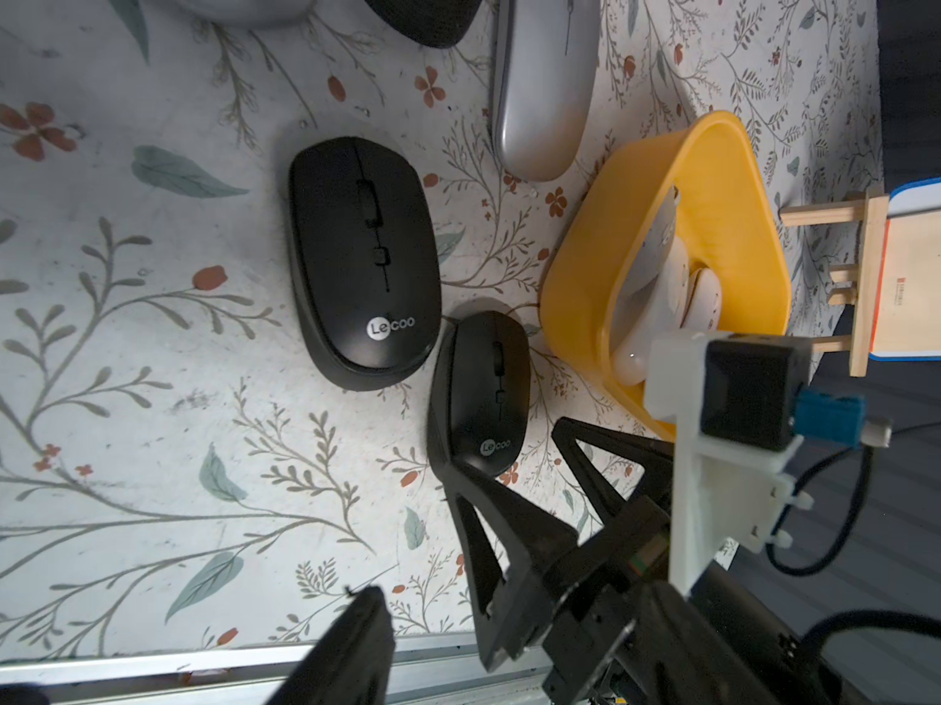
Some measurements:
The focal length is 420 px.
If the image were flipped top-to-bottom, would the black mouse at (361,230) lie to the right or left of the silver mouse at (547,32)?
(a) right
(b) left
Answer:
(b)
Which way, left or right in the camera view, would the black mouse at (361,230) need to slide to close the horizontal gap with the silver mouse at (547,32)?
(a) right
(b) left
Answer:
(a)
